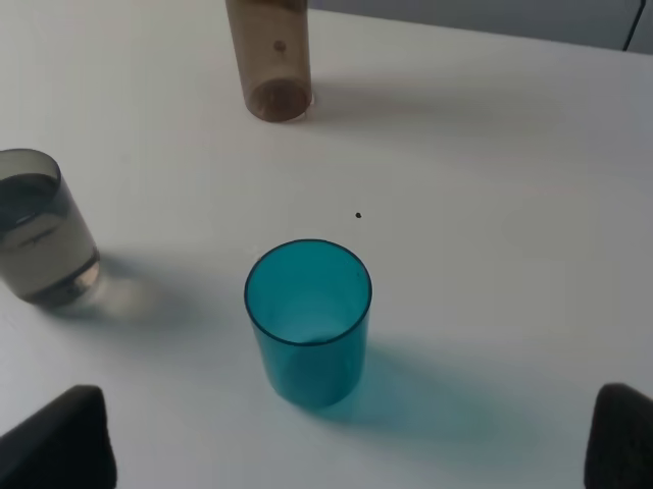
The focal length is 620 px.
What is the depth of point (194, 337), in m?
0.426
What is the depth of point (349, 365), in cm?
36.5
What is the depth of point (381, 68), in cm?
61.2
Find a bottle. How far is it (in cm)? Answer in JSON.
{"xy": [268, 28], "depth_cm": 50.1}
